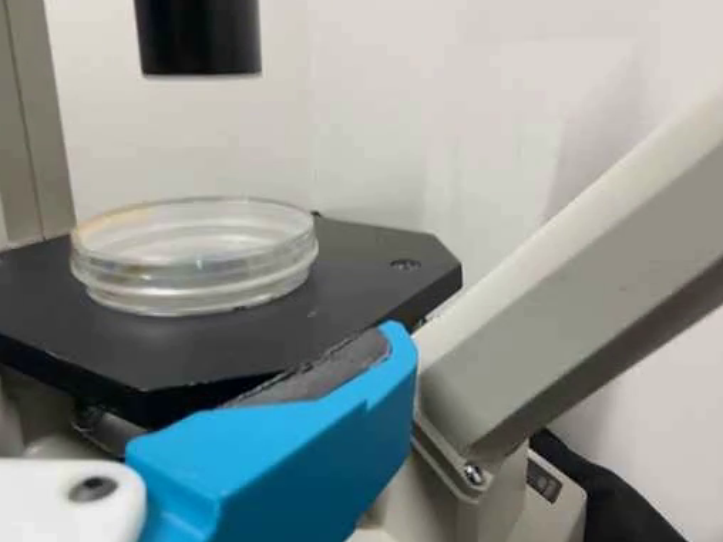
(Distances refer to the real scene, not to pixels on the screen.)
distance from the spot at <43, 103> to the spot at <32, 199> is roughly 1.9 inches
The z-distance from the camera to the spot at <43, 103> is 12.3 inches.
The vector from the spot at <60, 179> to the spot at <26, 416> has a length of 4.9 inches.
